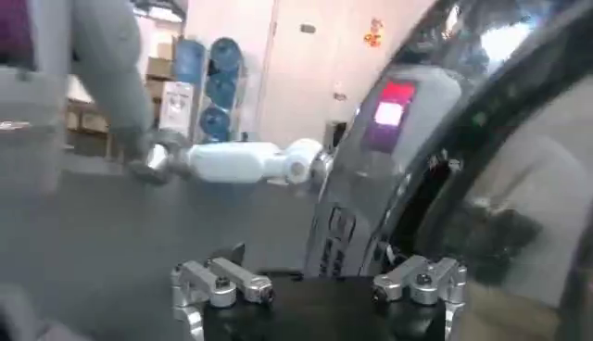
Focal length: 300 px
[request] how far away is the surface at (274, 326) from the camera in this shot
Reply in plain English.
[reply] I'd estimate 11.6cm.
[request] Quick one: depth of the surface at (267, 307)? Reply in plain English.
[reply] About 12.6cm from the camera.
[request] I'd like to know the distance between the surface at (248, 289) and the surface at (416, 273). Reply in plain English.
[reply] It's about 7.7cm.
[request] depth of the surface at (248, 289)
Reply in plain English.
[reply] Close to 12.6cm.
